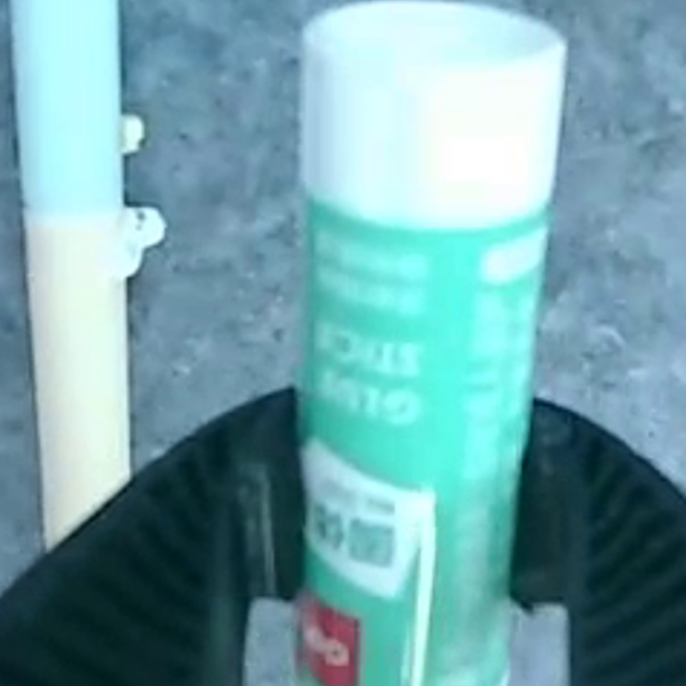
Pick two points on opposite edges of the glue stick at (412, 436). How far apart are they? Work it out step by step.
Actual size ≈ 2.1 cm
Opposite edges: (302, 435), (529, 438)
Apparent size = sqrt((529 - 302)^2 + (438 - 435)^2) = 227 px
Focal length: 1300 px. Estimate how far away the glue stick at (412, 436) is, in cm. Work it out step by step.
Distance from the camera = focal length * actual size / apparent size = 1300 * 2.1 / 227 = 12.0 cm
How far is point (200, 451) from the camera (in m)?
0.12
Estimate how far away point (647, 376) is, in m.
0.18
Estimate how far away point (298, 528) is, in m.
0.12
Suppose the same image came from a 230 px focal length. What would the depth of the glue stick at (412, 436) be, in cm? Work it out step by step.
Distance from the camera = focal length * actual size / apparent size = 230 * 2.1 / 227 = 2.1 cm
